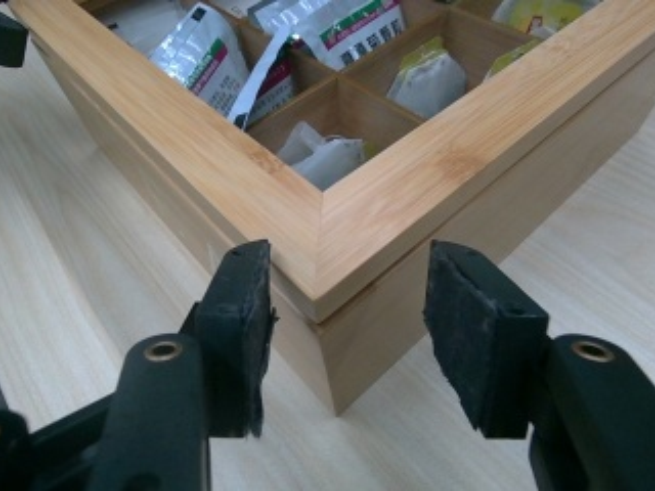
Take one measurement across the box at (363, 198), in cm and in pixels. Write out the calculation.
Real span ≈ 13.2 cm
Edge pixels: (363, 58), (363, 389)
Span in pixels = 389 - 58 = 331 px
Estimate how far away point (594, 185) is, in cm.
22.6
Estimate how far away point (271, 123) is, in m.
0.167
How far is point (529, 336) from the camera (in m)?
0.069
